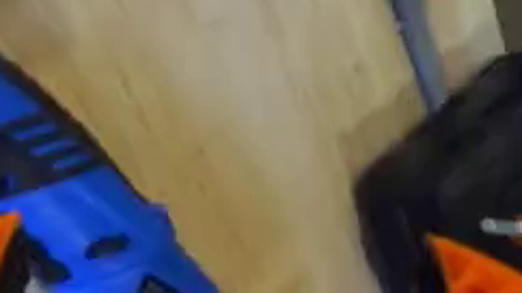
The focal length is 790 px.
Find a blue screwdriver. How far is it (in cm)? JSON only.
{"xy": [76, 233], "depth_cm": 27.1}
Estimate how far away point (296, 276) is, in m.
0.41
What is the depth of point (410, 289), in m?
0.44
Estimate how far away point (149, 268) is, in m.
0.29
